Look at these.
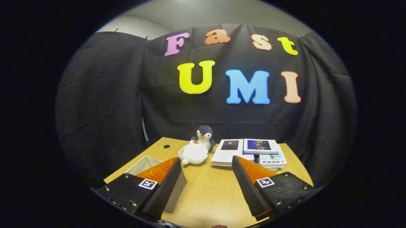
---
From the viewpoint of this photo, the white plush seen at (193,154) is 0.55 m away.
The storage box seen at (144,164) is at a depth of 0.40 m.
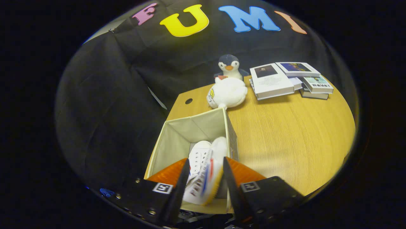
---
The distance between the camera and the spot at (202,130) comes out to 0.33 m.
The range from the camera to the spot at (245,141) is 0.34 m.
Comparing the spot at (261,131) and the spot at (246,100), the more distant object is the spot at (246,100).
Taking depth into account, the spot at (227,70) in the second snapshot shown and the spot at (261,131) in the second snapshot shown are 0.35 m apart.
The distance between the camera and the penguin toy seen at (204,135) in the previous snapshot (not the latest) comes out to 0.64 m.
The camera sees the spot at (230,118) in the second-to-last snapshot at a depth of 0.83 m.
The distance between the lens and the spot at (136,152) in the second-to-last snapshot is 0.92 m.
